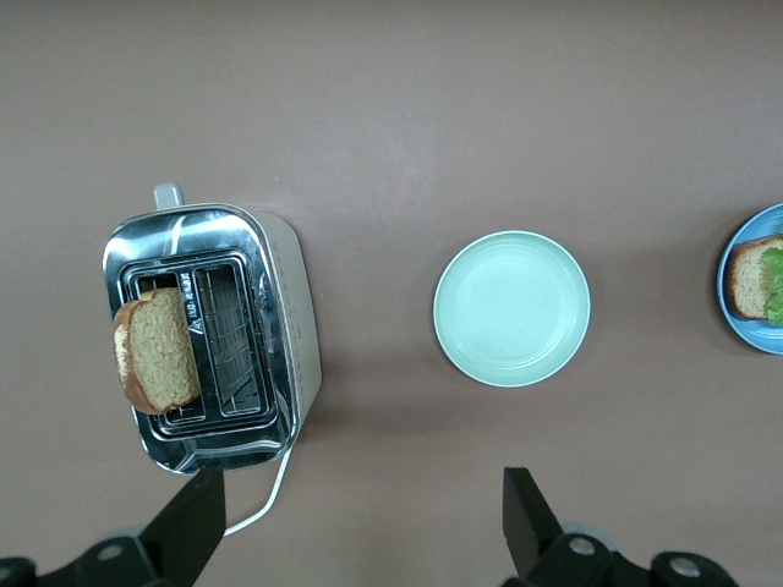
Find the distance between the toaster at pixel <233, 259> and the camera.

421 millimetres

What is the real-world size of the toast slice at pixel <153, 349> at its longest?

102 millimetres

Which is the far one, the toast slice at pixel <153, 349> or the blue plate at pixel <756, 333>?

the blue plate

